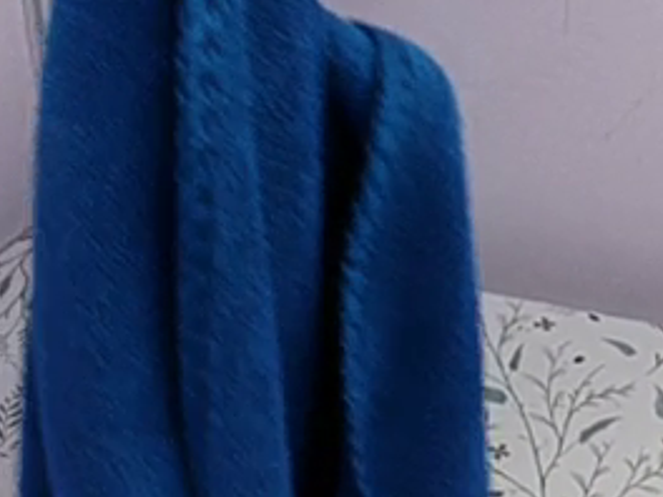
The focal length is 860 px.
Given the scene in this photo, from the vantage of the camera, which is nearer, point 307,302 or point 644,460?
point 307,302

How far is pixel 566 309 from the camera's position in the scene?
0.569 meters

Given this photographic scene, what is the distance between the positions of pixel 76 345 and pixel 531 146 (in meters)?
0.508

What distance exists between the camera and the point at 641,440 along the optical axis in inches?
17.87

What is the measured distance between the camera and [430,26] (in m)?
0.573

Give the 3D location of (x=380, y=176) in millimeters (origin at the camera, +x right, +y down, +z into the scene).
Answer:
(8, -11, 132)

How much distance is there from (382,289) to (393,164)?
0.020 metres

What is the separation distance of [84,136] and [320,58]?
0.032 metres

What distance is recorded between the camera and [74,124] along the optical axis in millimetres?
106

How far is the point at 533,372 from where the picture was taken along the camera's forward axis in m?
0.514

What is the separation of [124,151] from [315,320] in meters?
0.040

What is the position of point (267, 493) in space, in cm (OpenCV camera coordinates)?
(-1.0, 3.6, 12.2)

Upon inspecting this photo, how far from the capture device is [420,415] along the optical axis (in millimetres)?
147

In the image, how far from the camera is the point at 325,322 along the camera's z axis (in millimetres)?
133

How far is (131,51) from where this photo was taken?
0.104 metres

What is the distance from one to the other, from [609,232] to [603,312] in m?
0.068

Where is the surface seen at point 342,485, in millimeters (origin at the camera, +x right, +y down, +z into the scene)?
(1, 41, 144)

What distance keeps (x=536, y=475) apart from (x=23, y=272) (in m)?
0.416

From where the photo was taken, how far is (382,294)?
0.450ft

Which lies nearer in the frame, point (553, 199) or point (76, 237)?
point (76, 237)

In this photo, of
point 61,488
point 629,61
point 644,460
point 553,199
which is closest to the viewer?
point 61,488

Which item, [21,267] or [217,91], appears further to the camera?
[21,267]

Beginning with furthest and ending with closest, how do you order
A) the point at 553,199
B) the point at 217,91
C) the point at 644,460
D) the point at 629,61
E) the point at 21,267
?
the point at 21,267
the point at 553,199
the point at 629,61
the point at 644,460
the point at 217,91
